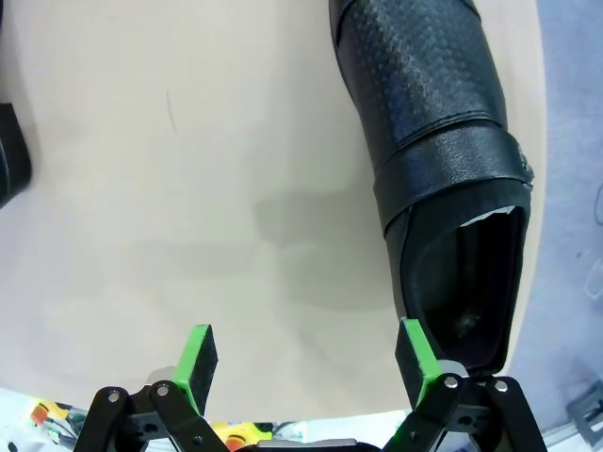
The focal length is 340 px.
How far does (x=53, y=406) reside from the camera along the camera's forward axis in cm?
54.4

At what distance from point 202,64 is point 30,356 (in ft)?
1.39

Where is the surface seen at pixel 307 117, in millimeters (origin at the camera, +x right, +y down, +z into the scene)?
(4, -70, 200)

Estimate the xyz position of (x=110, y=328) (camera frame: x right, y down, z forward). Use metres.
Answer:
(-0.182, 0.091, 0.287)

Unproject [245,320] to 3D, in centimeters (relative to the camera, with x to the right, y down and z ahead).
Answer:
(-4.4, 7.1, 27.0)

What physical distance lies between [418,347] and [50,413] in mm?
829

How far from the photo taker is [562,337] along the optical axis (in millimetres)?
1399

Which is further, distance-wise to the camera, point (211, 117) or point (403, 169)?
point (211, 117)

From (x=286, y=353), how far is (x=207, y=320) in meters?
0.07

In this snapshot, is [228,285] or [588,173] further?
[588,173]

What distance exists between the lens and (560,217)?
112.3 cm

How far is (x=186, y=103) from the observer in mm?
198

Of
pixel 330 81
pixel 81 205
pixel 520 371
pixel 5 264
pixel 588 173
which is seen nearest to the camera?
pixel 330 81

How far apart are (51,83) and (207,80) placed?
130mm

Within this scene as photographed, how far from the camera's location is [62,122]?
203 mm

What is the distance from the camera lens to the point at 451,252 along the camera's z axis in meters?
0.20

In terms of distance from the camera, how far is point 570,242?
3.828ft

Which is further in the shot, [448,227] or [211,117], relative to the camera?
[211,117]

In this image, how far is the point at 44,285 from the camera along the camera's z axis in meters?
0.27

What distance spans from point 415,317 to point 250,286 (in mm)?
136

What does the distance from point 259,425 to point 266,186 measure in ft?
1.50

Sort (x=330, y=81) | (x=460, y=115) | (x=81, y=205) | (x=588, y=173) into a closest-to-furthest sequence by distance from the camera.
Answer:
(x=460, y=115) < (x=330, y=81) < (x=81, y=205) < (x=588, y=173)

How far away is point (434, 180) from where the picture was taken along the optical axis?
0.400ft
